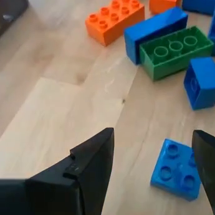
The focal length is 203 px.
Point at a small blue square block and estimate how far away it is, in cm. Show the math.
Pixel: (174, 169)
Opposite edges: (172, 193), (188, 146)
Span in the image = √((188 − 172)² + (193 − 146)²) = 50 px
Physical span ≈ 3.6 cm
Depth = focal length × physical span / span in the image = 203 × 3.6 / 50 = 14.6 cm
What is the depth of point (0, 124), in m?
0.182
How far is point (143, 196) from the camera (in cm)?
14.7
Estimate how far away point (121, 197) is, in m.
0.146
